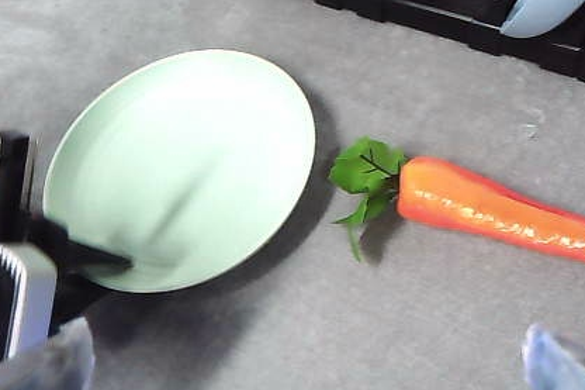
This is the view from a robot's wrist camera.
which way to nudge the arm for the green plate located at (x=182, y=166), left or right Left
Operator check: the carrot located at (x=435, y=193) left or right of TCP? Right
Distance the end effector must still advance to come level with the carrot located at (x=435, y=193)? 23.6cm
